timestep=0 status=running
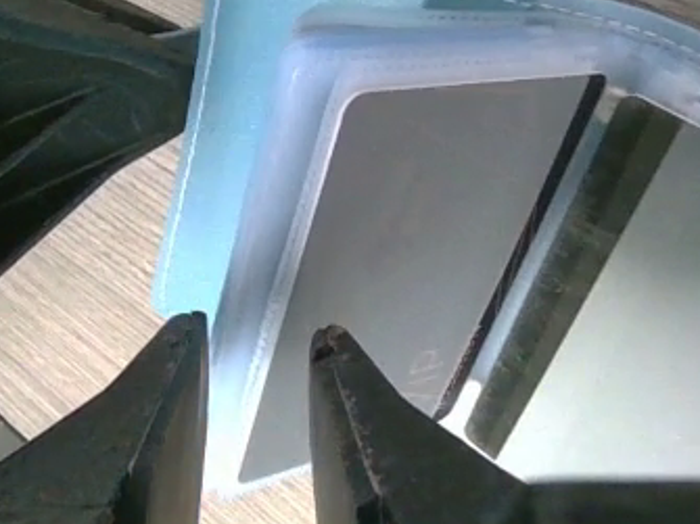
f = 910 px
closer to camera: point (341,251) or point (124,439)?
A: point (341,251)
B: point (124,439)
B
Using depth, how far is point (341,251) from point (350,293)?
0.9 centimeters
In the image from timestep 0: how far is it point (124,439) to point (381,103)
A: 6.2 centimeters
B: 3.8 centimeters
A
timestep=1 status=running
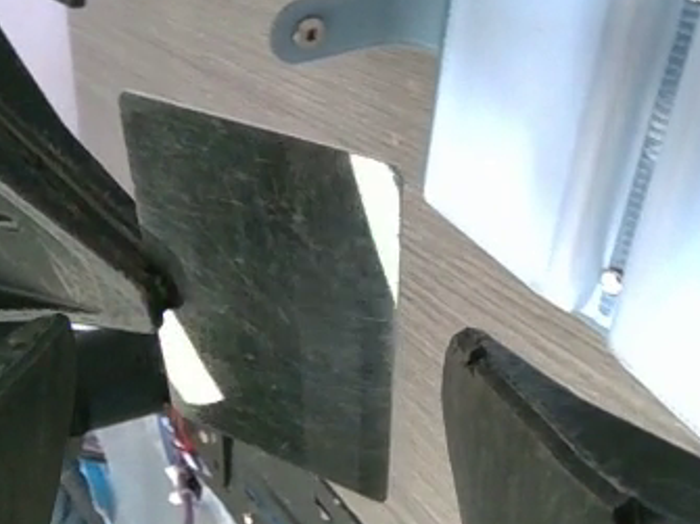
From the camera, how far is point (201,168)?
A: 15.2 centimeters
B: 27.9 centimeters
A
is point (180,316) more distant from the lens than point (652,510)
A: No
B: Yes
B
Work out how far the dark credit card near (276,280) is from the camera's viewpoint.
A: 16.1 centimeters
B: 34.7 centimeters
A
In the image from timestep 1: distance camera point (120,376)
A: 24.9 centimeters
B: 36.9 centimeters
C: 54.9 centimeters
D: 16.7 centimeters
C
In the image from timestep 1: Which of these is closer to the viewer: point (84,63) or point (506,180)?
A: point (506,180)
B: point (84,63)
A
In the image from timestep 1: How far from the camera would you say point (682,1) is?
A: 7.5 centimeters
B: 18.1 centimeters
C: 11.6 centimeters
B
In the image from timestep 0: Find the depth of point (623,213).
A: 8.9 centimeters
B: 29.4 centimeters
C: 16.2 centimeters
C
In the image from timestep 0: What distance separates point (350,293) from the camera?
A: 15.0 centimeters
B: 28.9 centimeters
A
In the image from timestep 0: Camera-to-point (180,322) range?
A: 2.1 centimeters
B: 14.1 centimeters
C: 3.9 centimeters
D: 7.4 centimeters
B
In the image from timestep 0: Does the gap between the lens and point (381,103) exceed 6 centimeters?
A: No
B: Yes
B
